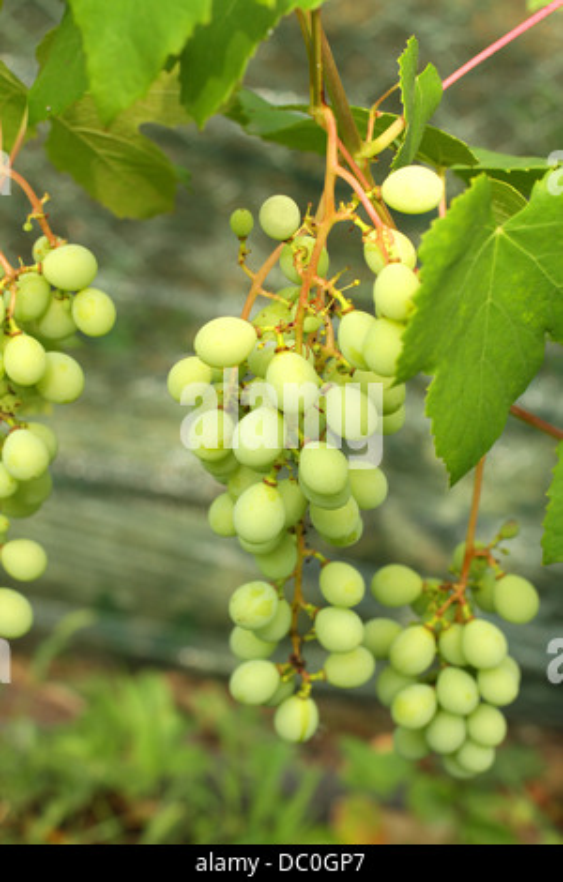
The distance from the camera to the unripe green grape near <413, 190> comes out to 410 mm.
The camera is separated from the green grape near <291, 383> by 406 mm.
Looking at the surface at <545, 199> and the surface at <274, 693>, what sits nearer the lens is the surface at <545, 199>.
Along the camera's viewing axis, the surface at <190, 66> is 417 mm out.
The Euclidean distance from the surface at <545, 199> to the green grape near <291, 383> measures 91 mm.
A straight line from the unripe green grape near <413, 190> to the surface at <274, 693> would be 201 mm long.
